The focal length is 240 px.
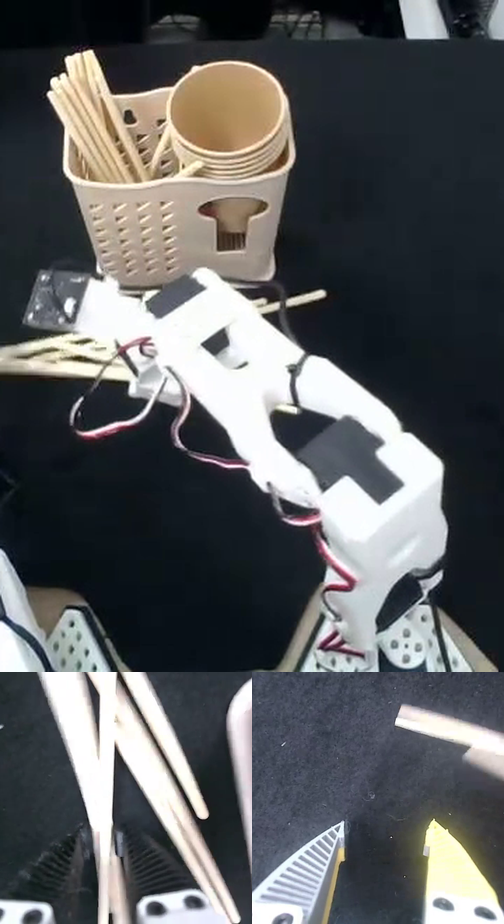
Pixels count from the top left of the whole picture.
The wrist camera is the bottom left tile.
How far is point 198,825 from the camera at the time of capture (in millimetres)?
124

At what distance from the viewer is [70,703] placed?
9.5 cm

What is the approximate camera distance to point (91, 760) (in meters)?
0.103

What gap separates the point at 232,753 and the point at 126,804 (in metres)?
0.055

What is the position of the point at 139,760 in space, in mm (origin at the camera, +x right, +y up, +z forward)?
(6, 17, 106)

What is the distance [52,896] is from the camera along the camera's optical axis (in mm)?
82

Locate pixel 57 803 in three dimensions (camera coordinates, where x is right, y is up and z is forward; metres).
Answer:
(-0.032, -0.003, 0.111)

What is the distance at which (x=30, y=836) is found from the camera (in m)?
0.115

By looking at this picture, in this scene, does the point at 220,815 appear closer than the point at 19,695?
No

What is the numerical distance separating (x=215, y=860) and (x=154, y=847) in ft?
0.162

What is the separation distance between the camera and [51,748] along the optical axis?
102 millimetres

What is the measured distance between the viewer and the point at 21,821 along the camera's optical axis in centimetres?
11.2

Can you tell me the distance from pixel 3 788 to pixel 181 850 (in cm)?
9.2

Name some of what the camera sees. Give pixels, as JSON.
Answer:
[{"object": "chopsticks", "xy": [106, 777]}]

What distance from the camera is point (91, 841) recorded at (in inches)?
4.61

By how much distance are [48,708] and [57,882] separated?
6.9 cm
